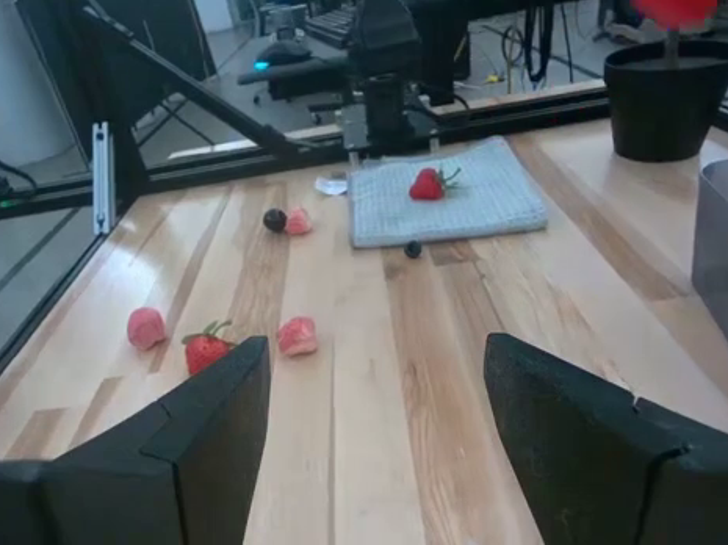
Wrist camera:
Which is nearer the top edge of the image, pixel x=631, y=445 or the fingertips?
The fingertips are nearer the top of the image than pixel x=631, y=445.

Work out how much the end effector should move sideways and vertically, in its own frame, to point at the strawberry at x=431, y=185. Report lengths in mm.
You'd move 92 millimetres to the right and 51 millimetres down.

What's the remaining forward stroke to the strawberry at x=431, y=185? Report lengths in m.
0.417 metres more.

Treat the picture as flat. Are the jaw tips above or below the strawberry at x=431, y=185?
In the picture, the jaw tips are below the strawberry at x=431, y=185.

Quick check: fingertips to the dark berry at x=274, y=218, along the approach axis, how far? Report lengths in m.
About 0.419 metres.

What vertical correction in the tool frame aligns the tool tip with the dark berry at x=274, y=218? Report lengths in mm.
It's 86 millimetres down.

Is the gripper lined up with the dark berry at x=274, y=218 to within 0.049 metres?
no

